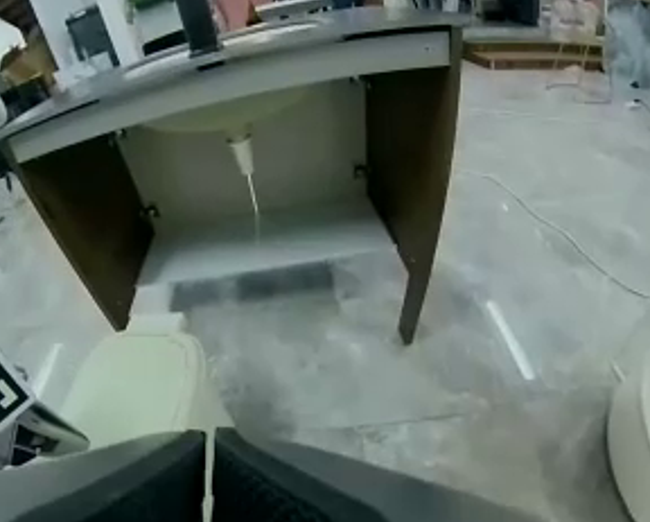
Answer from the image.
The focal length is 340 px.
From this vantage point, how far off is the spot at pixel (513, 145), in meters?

approx. 1.79 meters

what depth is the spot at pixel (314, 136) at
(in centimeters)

approx. 98 centimeters

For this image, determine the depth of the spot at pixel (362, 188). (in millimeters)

approx. 1117 millimeters

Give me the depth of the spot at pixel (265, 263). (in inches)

approx. 36 inches

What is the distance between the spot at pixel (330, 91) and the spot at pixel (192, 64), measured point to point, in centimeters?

approx. 56 centimeters

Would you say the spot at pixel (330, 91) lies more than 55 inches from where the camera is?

no

